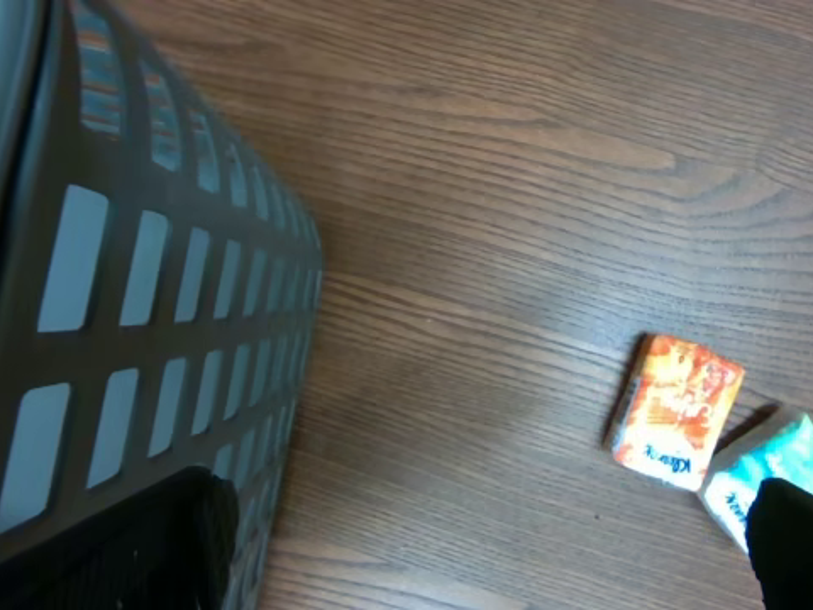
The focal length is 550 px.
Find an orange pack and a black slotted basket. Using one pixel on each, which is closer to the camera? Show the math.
Orange pack: at (674, 407), depth ~ 30.4 cm
Black slotted basket: at (136, 282), depth ~ 12.1 cm
Depths: 12.1 < 30.4
Closer: black slotted basket
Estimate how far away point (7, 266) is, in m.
0.082
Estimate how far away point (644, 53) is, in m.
0.333
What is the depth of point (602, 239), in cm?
33.2
